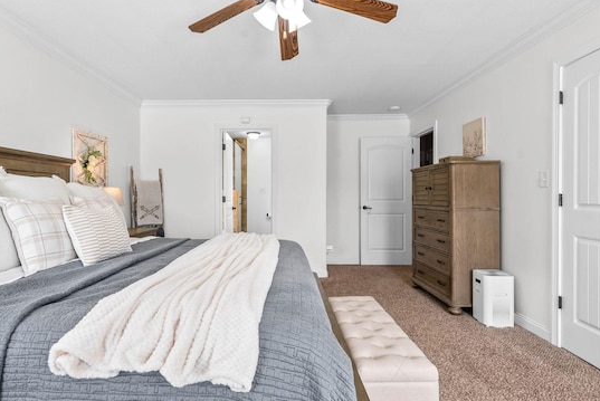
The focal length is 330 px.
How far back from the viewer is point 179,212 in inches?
178

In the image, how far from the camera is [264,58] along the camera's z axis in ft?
10.1

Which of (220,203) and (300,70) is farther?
(220,203)

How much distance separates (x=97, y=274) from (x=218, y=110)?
3511 millimetres

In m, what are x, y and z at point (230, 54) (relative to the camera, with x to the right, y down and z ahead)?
(-0.64, -1.35, 2.98)

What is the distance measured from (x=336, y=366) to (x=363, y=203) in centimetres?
444

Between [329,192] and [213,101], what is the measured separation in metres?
2.26

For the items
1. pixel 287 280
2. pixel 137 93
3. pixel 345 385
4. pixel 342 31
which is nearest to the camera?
pixel 345 385

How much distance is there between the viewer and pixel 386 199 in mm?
5315

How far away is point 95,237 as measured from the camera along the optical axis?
176 centimetres

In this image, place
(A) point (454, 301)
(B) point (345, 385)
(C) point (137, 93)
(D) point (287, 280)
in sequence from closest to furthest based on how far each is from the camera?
(B) point (345, 385) < (D) point (287, 280) < (A) point (454, 301) < (C) point (137, 93)

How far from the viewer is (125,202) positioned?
4086 mm

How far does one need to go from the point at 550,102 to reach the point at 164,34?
306 cm

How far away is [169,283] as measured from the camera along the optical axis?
4.01 feet

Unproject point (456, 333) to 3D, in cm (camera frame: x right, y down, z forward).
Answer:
(126, 107, 275)

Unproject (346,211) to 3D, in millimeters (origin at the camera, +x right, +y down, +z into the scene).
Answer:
(748, 176, 5378)

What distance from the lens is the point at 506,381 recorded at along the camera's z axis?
6.79 feet

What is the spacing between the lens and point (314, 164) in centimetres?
454

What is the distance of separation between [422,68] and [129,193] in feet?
12.3

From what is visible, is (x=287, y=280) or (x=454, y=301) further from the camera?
(x=454, y=301)

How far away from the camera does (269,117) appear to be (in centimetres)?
451

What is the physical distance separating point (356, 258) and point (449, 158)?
247 centimetres

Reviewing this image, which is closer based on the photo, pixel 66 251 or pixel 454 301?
pixel 66 251
